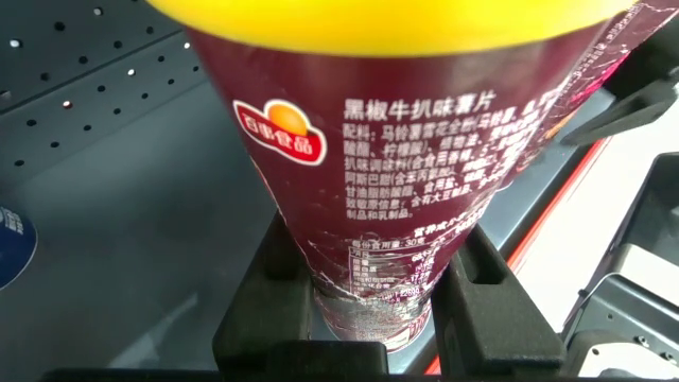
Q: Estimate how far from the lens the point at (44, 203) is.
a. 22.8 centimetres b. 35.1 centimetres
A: a
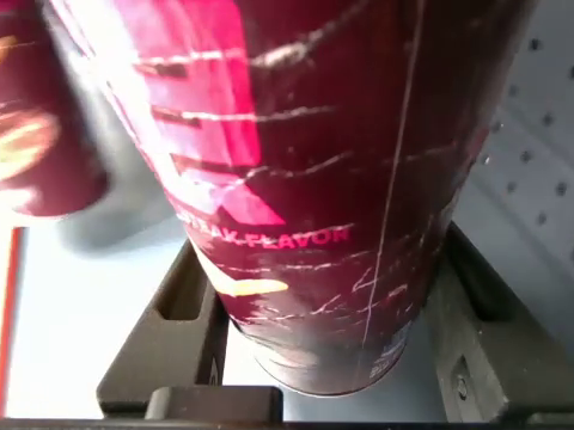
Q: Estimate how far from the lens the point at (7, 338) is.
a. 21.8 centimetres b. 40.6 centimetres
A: a
